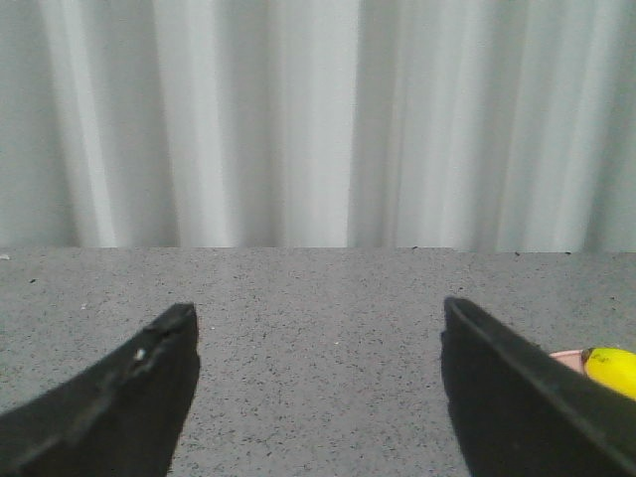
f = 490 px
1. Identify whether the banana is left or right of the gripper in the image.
right
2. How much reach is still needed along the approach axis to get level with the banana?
19.9 centimetres
